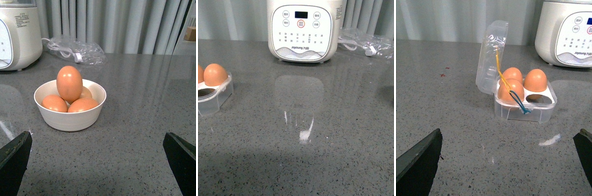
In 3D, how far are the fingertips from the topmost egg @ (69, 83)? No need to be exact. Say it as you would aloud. sixteen centimetres
